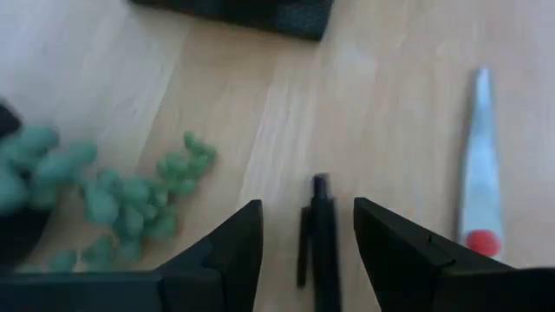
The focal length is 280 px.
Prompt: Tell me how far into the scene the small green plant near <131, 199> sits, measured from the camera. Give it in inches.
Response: ~4.0 inches

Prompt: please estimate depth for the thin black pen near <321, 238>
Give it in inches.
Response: ~4.2 inches

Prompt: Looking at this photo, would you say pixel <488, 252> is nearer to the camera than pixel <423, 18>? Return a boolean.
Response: true

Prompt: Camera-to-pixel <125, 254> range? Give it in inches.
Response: ~4.2 inches

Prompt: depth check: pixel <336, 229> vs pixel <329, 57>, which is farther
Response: pixel <329, 57>

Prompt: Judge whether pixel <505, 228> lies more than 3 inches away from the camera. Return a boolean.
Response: true

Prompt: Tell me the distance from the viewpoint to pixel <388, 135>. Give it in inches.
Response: ~4.9 inches

